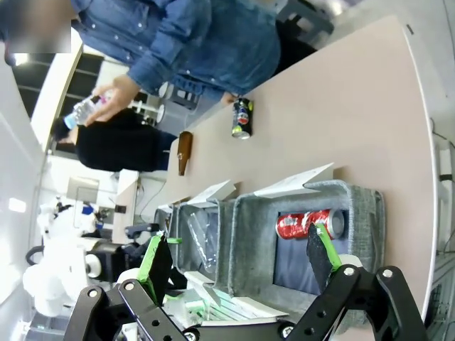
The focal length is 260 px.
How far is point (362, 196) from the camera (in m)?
0.318
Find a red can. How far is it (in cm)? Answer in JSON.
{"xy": [293, 226], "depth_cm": 45.7}
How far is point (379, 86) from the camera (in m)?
0.388
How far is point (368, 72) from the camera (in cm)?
41.1
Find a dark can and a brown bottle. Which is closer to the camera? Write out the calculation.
Dark can: at (242, 126), depth: about 70.0 cm
Brown bottle: at (185, 138), depth: about 108.6 cm
Comparison: 70.0 < 108.6
Closer: dark can
